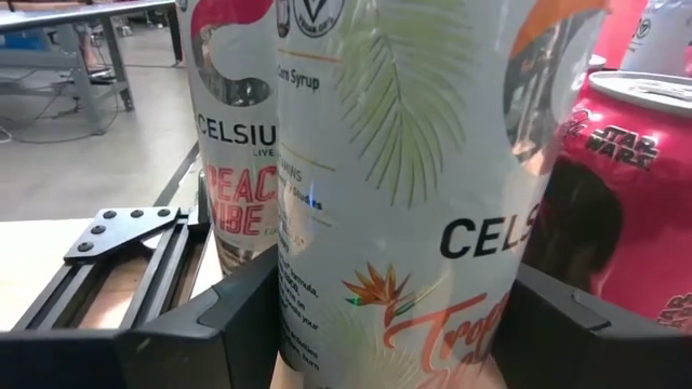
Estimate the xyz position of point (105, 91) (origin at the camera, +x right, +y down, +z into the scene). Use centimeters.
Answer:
(-198.0, -86.4, 281.8)

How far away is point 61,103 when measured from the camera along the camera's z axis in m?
2.645

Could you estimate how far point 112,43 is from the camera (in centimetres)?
266.7

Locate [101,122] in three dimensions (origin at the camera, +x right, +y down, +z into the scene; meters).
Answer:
(-1.861, -0.563, 2.603)

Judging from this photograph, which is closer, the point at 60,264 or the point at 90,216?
the point at 60,264

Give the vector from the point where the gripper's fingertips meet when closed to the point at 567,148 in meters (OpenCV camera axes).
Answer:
(0.060, -0.035, 0.001)

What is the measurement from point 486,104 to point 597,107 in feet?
0.260

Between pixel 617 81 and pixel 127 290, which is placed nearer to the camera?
pixel 617 81

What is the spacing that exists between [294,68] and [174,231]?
255 millimetres

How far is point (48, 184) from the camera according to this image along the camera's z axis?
6.245 feet

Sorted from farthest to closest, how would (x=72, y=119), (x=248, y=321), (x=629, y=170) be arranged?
(x=72, y=119) > (x=629, y=170) > (x=248, y=321)

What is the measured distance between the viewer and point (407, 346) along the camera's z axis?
0.214 ft

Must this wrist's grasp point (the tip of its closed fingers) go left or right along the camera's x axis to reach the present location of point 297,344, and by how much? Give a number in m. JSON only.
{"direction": "left", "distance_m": 0.021}

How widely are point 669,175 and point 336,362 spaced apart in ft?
0.313

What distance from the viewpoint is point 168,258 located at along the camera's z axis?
249 millimetres

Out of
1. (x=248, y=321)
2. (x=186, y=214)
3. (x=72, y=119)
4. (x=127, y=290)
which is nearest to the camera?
(x=248, y=321)

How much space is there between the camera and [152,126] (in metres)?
2.681

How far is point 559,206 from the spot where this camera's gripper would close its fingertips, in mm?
62

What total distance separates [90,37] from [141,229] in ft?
10.345

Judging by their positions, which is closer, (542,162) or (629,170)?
(542,162)

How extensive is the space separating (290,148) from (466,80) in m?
0.031

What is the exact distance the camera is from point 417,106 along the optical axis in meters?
0.049

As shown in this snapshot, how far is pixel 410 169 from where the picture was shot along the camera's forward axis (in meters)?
0.052

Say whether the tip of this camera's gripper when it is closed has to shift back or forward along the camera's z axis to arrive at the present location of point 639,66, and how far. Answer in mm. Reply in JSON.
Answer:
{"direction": "forward", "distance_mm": 97}

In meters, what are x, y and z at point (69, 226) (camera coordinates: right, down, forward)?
(-0.233, 0.024, 0.288)

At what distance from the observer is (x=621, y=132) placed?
3.78 inches

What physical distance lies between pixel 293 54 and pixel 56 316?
0.746 ft
